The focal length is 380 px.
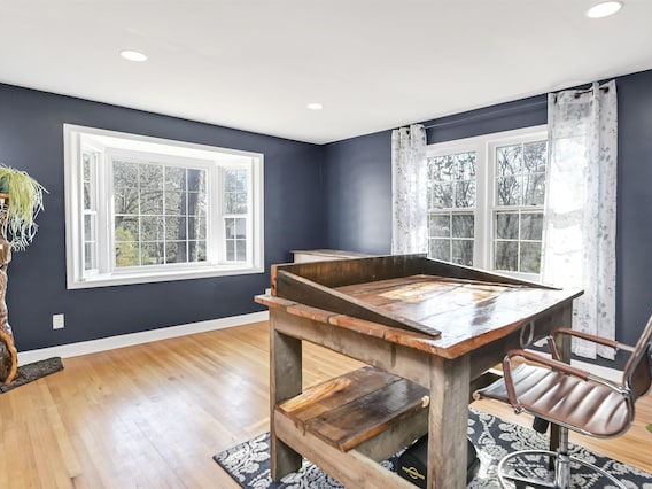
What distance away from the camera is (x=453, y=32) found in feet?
7.53

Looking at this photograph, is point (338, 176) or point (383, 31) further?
point (338, 176)

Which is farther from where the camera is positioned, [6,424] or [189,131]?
[189,131]

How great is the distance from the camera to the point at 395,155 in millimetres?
4419

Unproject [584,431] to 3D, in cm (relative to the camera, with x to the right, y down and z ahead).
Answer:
(87, 62, 127)

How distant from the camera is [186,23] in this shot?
222cm

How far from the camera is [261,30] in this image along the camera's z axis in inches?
90.3

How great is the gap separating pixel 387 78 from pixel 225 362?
9.05 ft

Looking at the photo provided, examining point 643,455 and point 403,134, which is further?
point 403,134

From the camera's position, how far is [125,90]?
3.31 metres

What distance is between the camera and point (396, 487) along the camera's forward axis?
4.27 ft

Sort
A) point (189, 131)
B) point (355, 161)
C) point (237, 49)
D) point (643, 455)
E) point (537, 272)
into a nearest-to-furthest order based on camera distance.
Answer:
point (643, 455) → point (237, 49) → point (537, 272) → point (189, 131) → point (355, 161)

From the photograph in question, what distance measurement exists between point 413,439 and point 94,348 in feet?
10.6

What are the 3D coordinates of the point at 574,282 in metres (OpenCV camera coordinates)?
(2.06, 0.32, 3.13)

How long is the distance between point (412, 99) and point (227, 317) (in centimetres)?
315

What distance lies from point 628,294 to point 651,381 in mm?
1976

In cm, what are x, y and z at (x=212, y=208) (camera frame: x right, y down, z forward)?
(-141, -45, 483)

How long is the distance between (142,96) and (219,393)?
8.69ft

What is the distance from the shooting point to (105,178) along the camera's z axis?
13.2 ft

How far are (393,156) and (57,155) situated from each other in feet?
10.9

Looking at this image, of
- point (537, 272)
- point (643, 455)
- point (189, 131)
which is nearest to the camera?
point (643, 455)

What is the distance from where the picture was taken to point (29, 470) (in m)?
1.93

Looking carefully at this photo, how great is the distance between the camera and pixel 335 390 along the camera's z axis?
1831 millimetres
